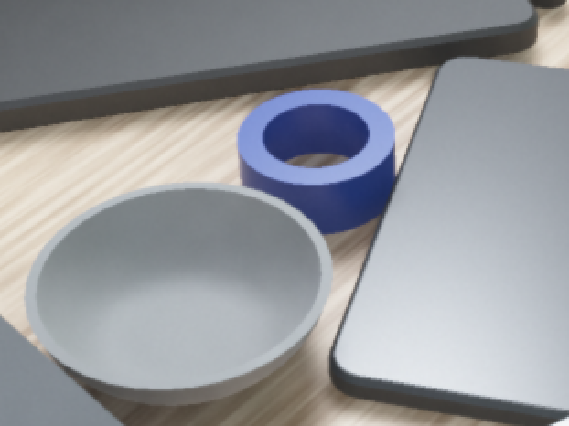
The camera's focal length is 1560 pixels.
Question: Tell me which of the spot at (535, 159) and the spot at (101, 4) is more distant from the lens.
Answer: the spot at (101, 4)

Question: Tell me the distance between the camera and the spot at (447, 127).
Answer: about 19.0 inches

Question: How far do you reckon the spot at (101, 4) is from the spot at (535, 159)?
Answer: about 6.6 inches

